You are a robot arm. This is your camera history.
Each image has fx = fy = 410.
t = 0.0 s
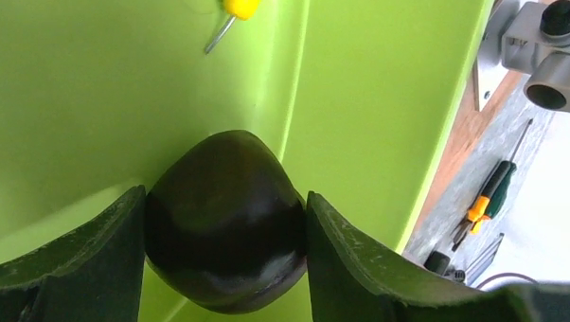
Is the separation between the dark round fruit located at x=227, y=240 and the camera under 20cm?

yes

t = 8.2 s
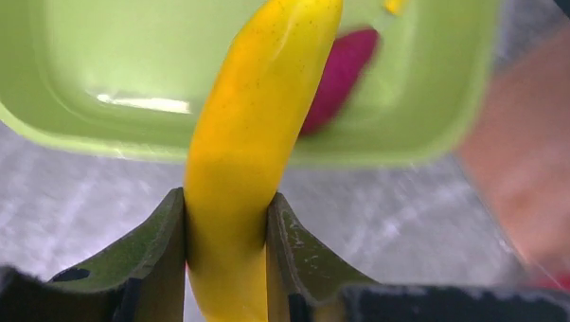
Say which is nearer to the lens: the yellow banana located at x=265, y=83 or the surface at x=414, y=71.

the yellow banana located at x=265, y=83

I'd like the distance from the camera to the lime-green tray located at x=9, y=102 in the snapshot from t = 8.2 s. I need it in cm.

24.9cm

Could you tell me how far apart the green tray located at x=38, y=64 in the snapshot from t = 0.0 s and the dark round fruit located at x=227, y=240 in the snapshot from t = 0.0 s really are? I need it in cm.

7.7cm

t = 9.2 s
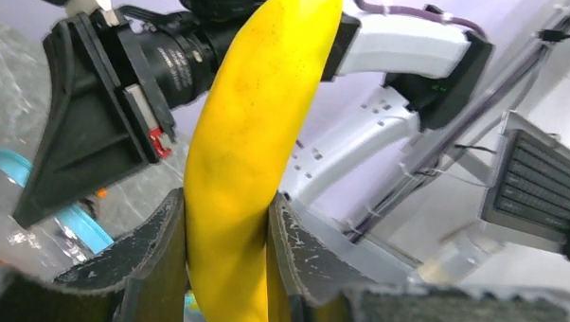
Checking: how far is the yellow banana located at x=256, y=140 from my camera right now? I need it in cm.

11.5cm

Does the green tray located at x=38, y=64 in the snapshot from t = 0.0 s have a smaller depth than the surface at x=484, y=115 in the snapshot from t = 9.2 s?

yes

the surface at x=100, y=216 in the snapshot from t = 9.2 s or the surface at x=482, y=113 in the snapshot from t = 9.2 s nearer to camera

the surface at x=100, y=216 in the snapshot from t = 9.2 s

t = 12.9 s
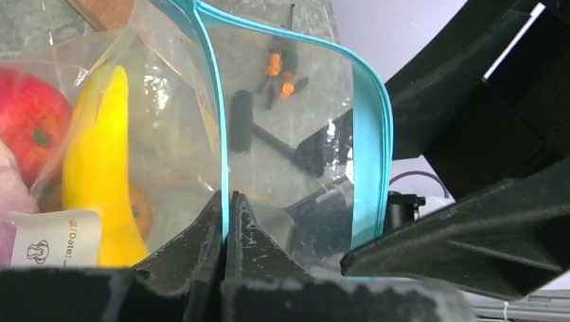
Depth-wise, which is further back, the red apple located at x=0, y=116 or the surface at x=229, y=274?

the red apple located at x=0, y=116

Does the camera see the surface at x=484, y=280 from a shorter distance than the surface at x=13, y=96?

yes

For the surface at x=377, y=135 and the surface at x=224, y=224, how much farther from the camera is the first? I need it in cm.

6.1cm

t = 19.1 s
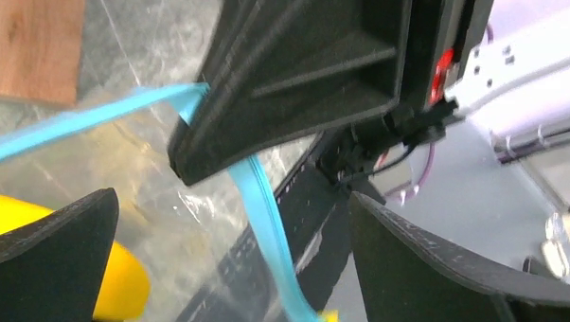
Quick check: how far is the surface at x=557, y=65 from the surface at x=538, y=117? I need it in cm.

39.2cm

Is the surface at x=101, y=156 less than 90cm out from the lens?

yes

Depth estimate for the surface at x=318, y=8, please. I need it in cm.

12.0cm

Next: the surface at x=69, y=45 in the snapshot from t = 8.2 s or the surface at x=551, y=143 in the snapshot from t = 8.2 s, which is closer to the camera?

the surface at x=69, y=45 in the snapshot from t = 8.2 s

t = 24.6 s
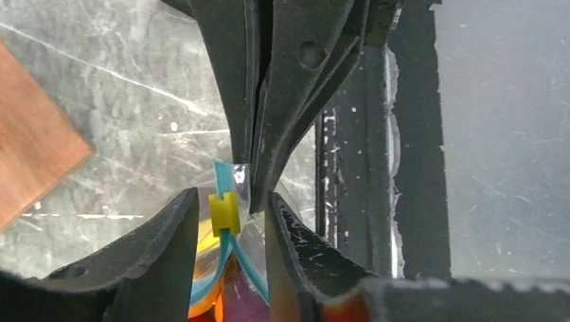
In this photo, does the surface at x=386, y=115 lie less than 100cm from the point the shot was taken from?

yes

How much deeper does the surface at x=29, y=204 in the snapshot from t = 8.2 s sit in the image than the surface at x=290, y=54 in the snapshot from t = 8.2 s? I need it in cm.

22.0cm

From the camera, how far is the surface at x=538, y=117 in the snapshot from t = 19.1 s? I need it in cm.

74.5cm

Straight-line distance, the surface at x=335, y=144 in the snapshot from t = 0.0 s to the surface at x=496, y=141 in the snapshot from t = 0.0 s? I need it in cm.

42.9cm

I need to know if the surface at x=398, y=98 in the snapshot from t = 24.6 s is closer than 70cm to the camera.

yes

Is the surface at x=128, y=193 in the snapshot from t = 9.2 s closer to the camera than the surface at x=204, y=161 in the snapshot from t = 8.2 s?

no

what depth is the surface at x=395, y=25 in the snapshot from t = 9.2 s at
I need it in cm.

39.0cm

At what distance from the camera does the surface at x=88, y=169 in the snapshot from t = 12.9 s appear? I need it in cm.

17.7cm

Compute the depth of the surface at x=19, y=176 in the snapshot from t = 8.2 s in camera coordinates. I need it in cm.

32.3cm

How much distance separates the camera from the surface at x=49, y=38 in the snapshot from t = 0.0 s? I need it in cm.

11.2cm

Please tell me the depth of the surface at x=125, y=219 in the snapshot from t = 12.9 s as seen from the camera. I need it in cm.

17.8cm

